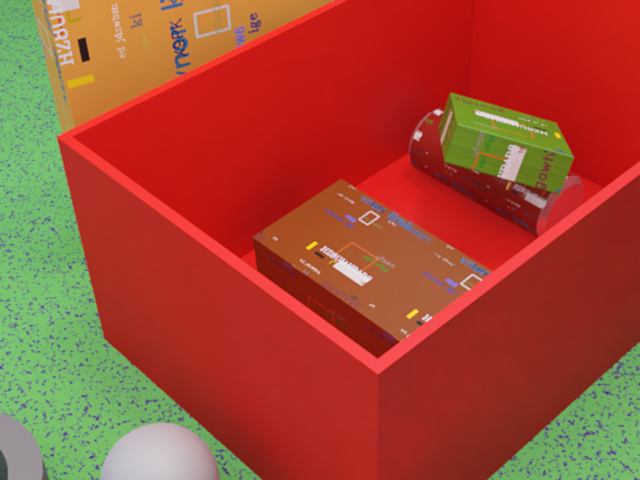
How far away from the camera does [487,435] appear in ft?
1.942

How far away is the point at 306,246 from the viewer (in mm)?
715

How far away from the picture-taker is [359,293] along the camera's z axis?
0.679 meters

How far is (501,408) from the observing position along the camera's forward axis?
58.8 cm

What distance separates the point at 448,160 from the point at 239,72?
15.2 cm

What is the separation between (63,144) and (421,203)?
311 millimetres

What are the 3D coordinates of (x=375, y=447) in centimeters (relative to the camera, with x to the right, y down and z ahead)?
(2.6, 9.9, 50.1)

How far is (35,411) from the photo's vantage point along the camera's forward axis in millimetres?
675

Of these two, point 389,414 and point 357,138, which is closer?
point 389,414

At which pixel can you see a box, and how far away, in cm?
(504,144), 70.1 cm

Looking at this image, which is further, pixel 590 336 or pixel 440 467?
pixel 590 336

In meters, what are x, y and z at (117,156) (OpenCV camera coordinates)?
(-0.124, -0.051, 0.643)

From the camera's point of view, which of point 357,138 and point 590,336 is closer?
point 590,336

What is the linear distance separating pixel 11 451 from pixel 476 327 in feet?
0.896

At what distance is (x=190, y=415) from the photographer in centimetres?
66.8

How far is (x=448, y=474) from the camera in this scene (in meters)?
0.578

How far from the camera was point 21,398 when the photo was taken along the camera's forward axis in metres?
0.684

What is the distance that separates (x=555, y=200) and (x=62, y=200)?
0.385 m
